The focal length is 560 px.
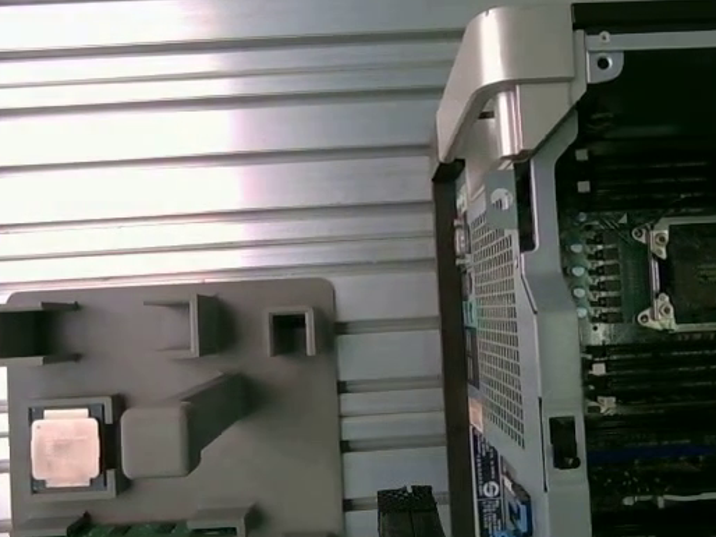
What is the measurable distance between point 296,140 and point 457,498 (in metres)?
0.263

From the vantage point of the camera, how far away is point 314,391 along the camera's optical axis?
0.368 metres

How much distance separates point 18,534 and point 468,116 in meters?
0.360

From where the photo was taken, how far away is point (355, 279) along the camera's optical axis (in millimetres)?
379

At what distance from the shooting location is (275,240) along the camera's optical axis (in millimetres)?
382

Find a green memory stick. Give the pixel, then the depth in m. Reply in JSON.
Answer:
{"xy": [128, 530], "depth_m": 0.347}

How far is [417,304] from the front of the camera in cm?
37.7

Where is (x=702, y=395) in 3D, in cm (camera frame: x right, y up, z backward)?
(22.5, -8.3, -34.8)

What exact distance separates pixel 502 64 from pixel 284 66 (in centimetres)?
21.5

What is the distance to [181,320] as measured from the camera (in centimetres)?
37.2

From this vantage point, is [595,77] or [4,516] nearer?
[595,77]

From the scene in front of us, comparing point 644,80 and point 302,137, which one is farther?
point 302,137

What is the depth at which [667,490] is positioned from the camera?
279 mm

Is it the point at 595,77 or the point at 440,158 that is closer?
the point at 595,77

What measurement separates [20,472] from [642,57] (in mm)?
428

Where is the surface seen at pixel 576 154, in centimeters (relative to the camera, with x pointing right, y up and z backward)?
(13.7, 7.1, -34.5)

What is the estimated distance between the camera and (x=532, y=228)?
0.225m

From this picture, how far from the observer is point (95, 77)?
15.45 inches
